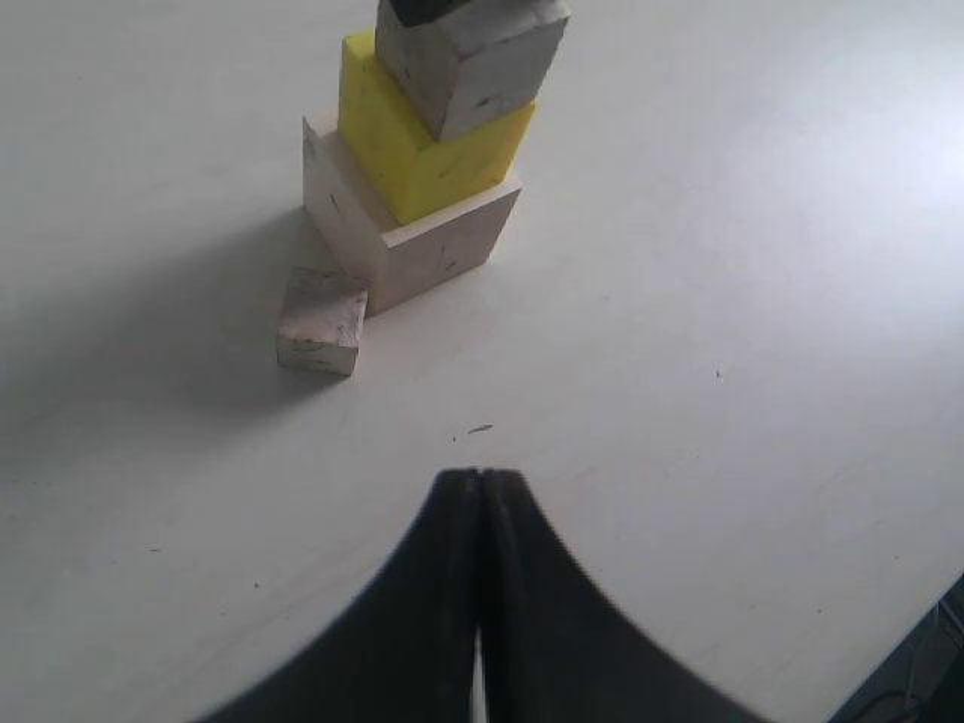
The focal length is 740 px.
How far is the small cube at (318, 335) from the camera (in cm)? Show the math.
True size ≈ 5.3 cm
Endpoints: (313, 371), (328, 271)
Apparent size = sqrt((328 - 313)^2 + (371 - 271)^2) = 101 px
Distance = focal length * true size / apparent size = 740 * 5.3 / 101 = 38.8 cm
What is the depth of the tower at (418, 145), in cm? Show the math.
True size ≈ 10.1 cm
Endpoints: (307, 116), (511, 170)
Apparent size = sqrt((511 - 307)^2 + (170 - 116)^2) = 211 px
Distance = focal length * true size / apparent size = 740 * 10.1 / 211 = 35.4 cm
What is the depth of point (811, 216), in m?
0.505
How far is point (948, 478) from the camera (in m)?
0.446
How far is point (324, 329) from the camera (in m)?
0.357
